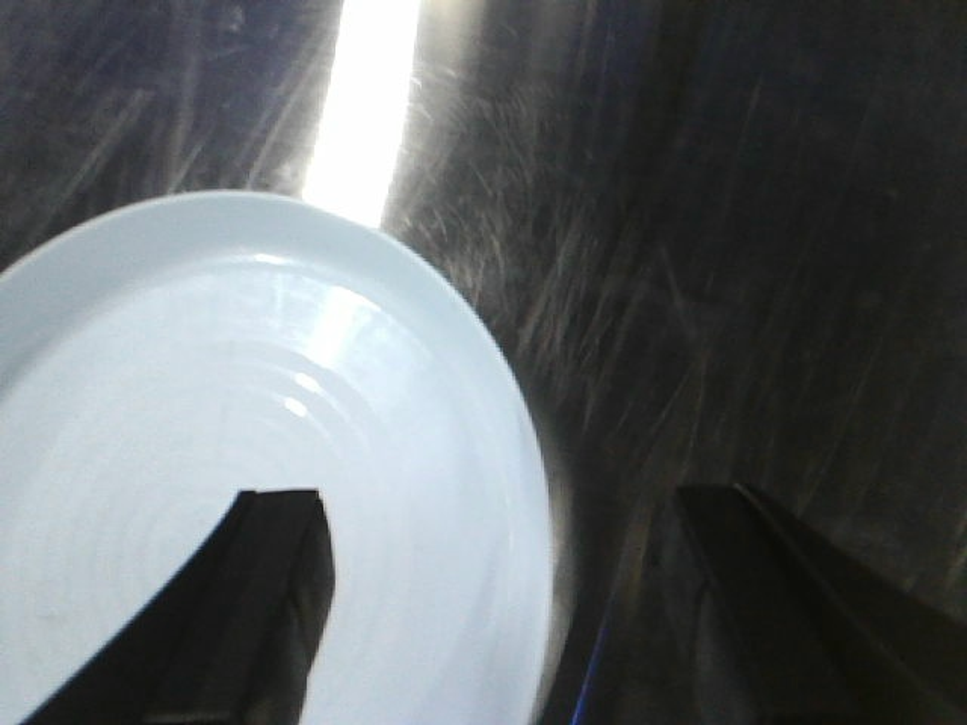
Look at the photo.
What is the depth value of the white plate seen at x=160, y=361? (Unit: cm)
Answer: 21.6
